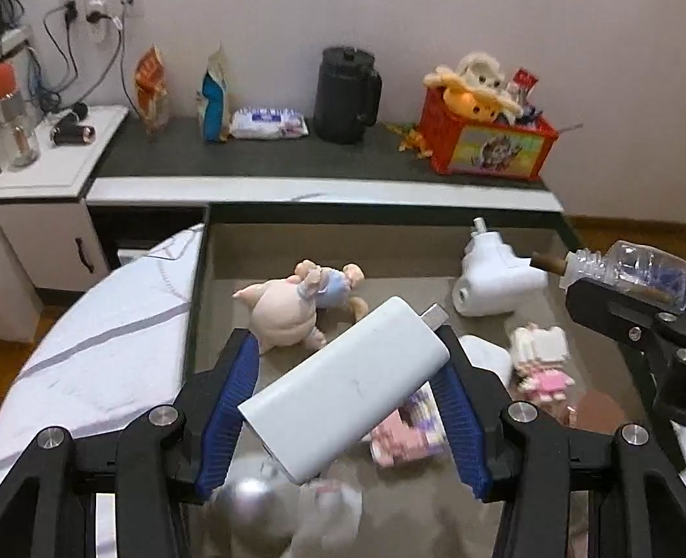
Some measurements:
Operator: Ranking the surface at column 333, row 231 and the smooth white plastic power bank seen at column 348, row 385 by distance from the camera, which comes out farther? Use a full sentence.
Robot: Between the surface at column 333, row 231 and the smooth white plastic power bank seen at column 348, row 385, the more distant from the lens is the surface at column 333, row 231.
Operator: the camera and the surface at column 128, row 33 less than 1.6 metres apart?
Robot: yep
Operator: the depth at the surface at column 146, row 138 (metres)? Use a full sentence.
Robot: The camera sees the surface at column 146, row 138 at a depth of 0.884 metres.
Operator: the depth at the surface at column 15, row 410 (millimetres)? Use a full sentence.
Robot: From the lens, the surface at column 15, row 410 is about 185 millimetres away.
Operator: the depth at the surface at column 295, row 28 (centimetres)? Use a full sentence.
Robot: The distance from the camera to the surface at column 295, row 28 is 84.5 centimetres.
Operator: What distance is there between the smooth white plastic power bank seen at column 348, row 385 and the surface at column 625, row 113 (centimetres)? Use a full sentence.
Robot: The straight-line distance between the smooth white plastic power bank seen at column 348, row 385 and the surface at column 625, row 113 is 158.5 centimetres.
